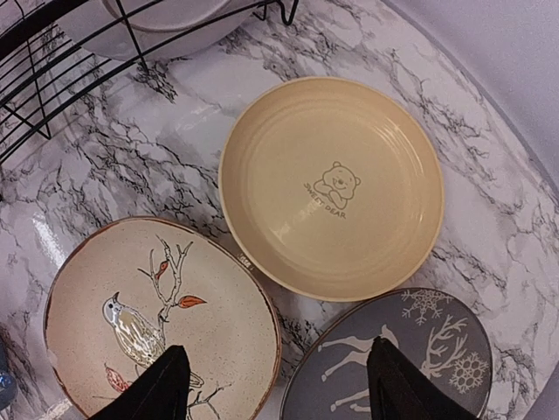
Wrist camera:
The separation between the fingertips and the rack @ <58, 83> measures 37 centimetres.
The pale yellow plate @ <333, 192> appears at a camera distance of 26 centimetres.
Measured left/right from the fingertips, the pale yellow plate @ <333, 192> sits 5 centimetres to the right.
